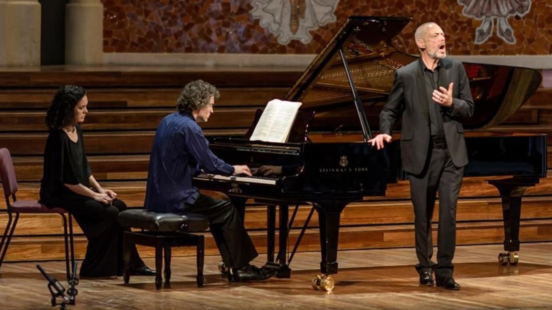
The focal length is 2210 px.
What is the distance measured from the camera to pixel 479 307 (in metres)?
10.3

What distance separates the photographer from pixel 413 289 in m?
11.2

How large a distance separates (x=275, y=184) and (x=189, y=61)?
950 cm

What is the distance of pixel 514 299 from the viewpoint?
35.1 feet

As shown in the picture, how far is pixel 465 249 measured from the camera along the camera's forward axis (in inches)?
550

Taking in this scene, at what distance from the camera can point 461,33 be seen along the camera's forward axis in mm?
21275

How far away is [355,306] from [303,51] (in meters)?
10.7

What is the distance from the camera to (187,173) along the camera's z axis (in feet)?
36.9

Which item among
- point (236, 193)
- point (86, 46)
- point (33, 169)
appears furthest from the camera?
point (86, 46)

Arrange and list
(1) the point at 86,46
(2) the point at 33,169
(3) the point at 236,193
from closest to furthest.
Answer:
(3) the point at 236,193 < (2) the point at 33,169 < (1) the point at 86,46

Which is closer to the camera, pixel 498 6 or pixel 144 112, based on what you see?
pixel 144 112

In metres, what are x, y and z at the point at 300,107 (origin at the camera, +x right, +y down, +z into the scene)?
(0.13, -0.26, 12.06)

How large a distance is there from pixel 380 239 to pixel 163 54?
6.75 meters

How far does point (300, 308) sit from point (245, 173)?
3.96 feet

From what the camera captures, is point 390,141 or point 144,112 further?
point 144,112

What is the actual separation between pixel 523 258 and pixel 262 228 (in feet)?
5.55

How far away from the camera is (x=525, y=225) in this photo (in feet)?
47.6

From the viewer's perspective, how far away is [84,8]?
1987 cm

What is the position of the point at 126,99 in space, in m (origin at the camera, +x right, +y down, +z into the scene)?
(-1.09, -0.41, 16.17)

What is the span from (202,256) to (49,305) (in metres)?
1.19

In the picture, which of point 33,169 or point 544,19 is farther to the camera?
point 544,19

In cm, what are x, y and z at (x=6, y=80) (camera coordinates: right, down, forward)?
(-195, -54, 1600)

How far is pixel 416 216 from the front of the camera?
37.2 ft
